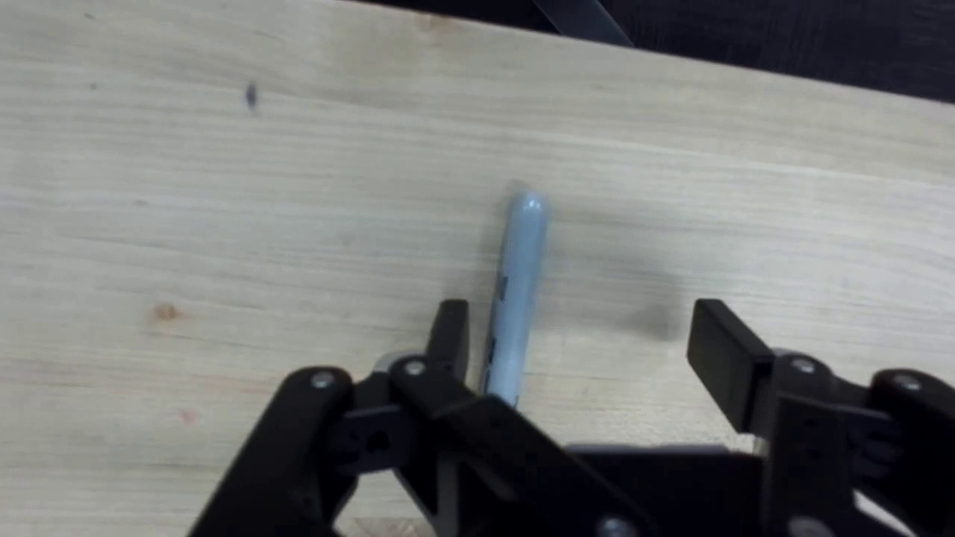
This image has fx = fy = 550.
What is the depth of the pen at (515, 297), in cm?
16.1
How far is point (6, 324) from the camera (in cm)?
14.5
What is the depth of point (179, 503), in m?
0.17
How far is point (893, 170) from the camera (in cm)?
16.9
